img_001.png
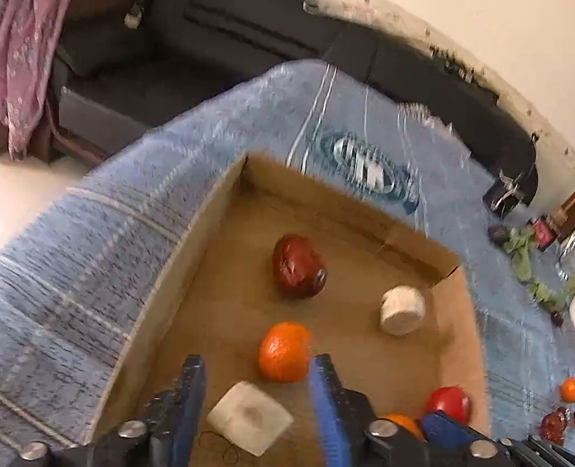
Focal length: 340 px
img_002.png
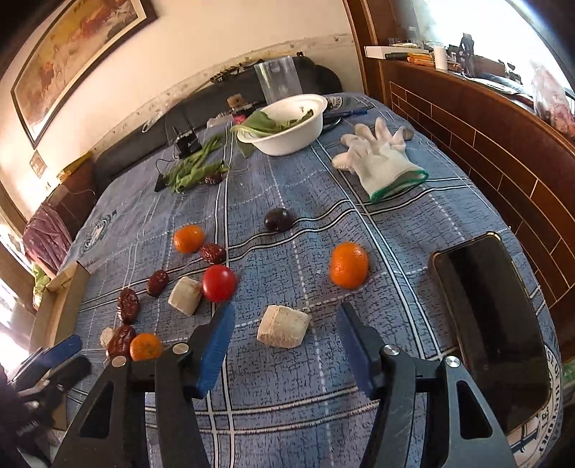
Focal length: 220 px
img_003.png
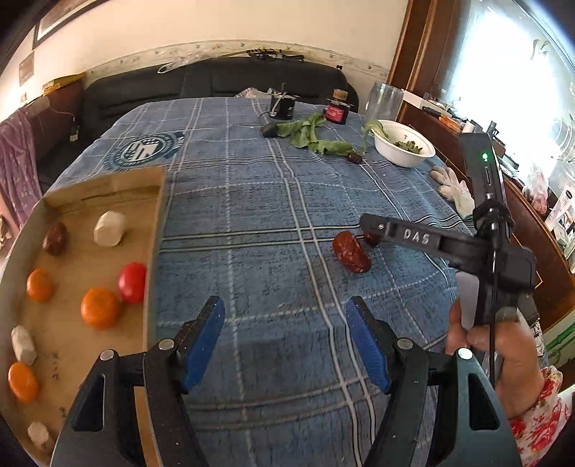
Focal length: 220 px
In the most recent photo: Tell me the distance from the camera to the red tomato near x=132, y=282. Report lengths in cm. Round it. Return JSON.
{"value_cm": 13}
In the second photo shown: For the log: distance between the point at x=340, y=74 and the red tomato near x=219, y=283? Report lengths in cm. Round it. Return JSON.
{"value_cm": 147}
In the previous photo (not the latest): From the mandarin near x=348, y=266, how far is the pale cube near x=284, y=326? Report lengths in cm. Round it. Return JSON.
{"value_cm": 6}
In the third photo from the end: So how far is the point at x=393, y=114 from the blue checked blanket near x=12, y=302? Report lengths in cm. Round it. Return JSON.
{"value_cm": 63}
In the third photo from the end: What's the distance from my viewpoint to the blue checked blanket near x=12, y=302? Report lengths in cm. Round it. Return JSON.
{"value_cm": 13}
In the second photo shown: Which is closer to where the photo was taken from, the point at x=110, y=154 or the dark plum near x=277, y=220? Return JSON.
{"value": "dark plum near x=277, y=220"}
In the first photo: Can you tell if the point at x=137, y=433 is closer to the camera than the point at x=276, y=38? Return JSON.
{"value": true}
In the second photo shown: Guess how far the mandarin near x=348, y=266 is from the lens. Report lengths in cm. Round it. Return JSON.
{"value_cm": 14}
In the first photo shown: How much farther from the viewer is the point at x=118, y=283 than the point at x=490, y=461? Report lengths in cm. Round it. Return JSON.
{"value_cm": 10}
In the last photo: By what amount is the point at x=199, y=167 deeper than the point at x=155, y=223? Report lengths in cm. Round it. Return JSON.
{"value_cm": 12}
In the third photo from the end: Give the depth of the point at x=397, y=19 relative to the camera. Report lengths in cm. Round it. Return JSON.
{"value_cm": 122}
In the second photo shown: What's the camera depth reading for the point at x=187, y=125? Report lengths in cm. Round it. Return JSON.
{"value_cm": 108}
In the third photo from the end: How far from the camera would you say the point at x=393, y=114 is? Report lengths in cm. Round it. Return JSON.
{"value_cm": 59}
